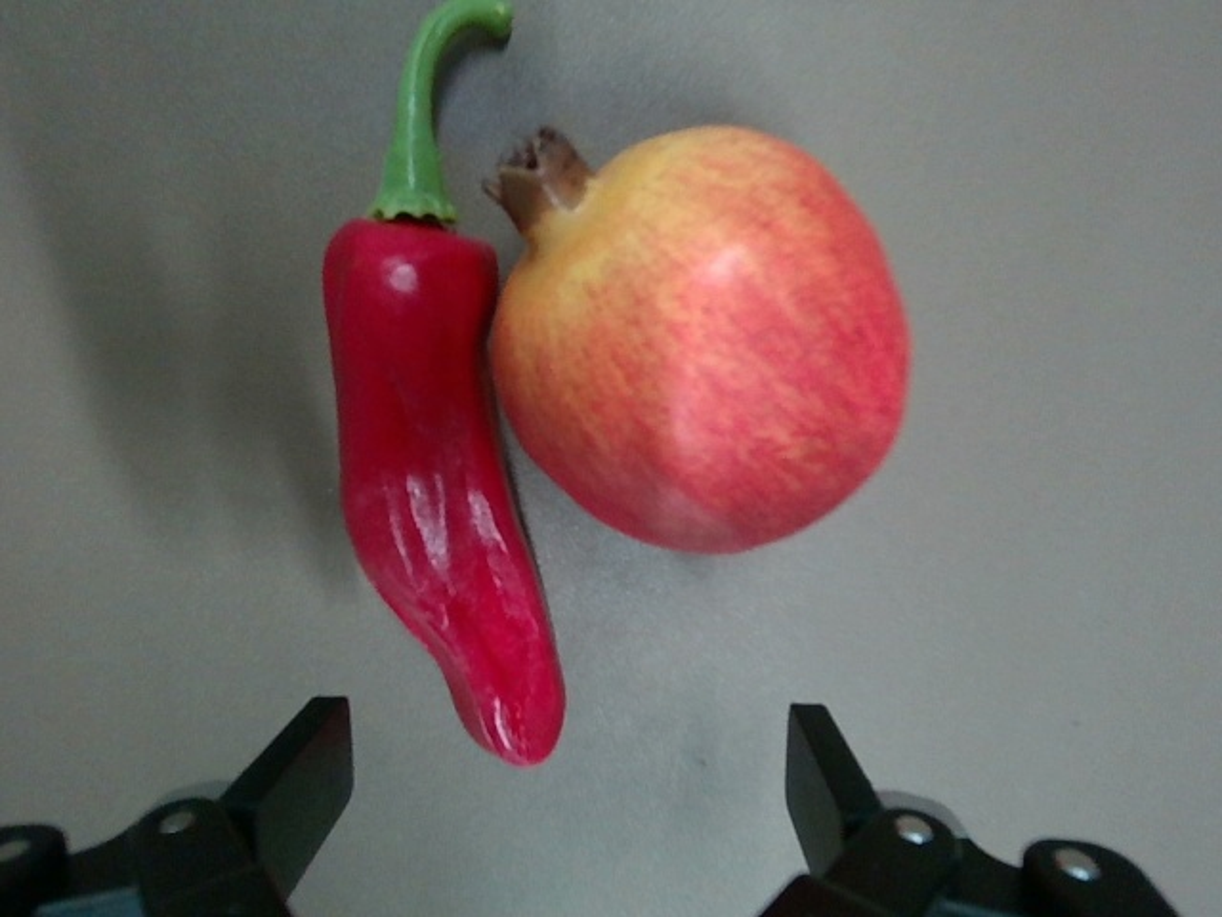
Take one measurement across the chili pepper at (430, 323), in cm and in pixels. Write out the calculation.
Physical size ~ 14.5 cm
Endpoints: (409, 51), (461, 718)
Apparent size = sqrt((461 - 409)**2 + (718 - 51)**2) = 669 px
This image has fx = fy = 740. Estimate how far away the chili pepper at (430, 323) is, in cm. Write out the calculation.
Depth = focal length * physical size / apparent size = 740 * 14.5 / 669 = 16.0 cm
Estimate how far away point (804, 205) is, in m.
0.11
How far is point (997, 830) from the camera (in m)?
0.23
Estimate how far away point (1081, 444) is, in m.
0.20
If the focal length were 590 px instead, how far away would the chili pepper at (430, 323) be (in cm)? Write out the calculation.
Depth = focal length * physical size / apparent size = 590 * 14.5 / 669 = 12.8 cm
